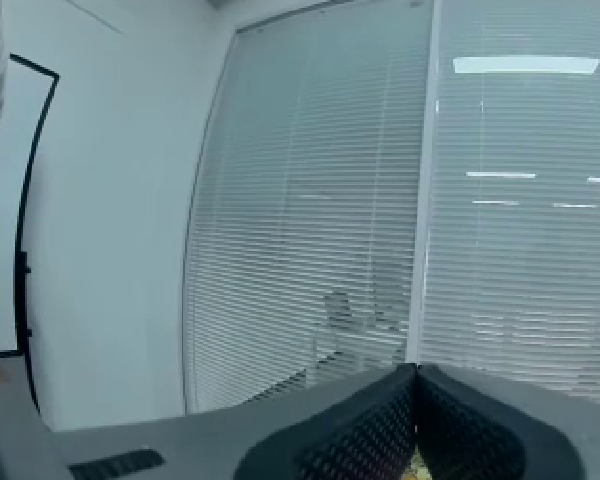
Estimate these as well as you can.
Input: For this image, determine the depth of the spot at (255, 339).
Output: 125.0 centimeters
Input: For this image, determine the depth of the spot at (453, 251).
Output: 82.4 centimeters
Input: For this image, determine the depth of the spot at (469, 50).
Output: 82.9 centimeters
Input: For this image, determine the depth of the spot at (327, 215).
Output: 109.8 centimeters
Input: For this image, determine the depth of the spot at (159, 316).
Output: 151.2 centimeters
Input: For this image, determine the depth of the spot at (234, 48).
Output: 158.4 centimeters
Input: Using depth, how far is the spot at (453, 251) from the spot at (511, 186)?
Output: 28.9 centimeters
